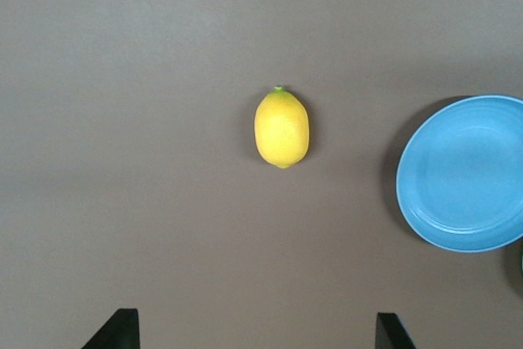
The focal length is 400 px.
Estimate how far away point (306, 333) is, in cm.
59.8
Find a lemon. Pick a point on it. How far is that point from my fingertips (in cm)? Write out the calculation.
Where the fingertips would meet: pixel (258, 332), depth: about 16.4 cm
Lemon: pixel (281, 117), depth: about 44.3 cm
Ahead = object depth - fingertip depth = 44.3 - 16.4 = 27.9 cm
Right of the fingertips: about 0.8 cm
Down from the fingertips: about -13.0 cm
Straight-line distance = sqrt(ahead^2 + right^2 + down^2) = sqrt(27.9^2 + 0.8^2 + (-13.0)^2) = 30.8 cm
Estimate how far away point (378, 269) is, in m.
0.560
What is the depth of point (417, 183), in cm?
50.7
